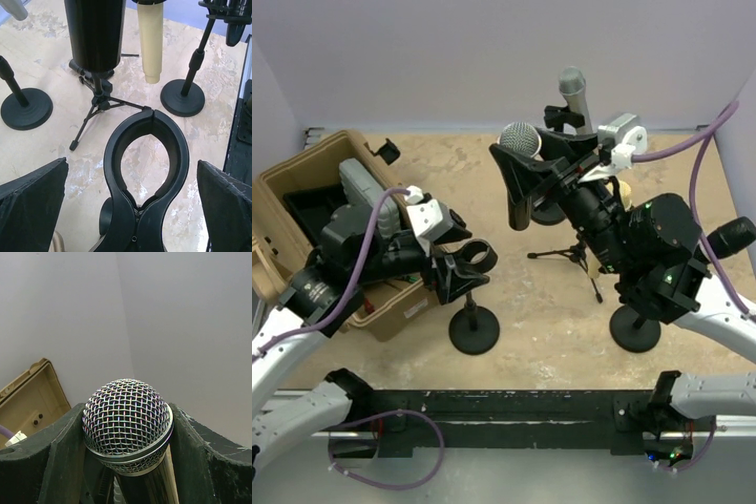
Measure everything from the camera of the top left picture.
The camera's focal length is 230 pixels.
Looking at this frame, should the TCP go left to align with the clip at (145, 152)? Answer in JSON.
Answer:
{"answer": false}
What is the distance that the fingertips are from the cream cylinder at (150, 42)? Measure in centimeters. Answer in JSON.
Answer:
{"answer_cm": 21.8}
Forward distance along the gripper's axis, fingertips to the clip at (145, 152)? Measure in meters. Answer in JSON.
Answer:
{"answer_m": 0.202}
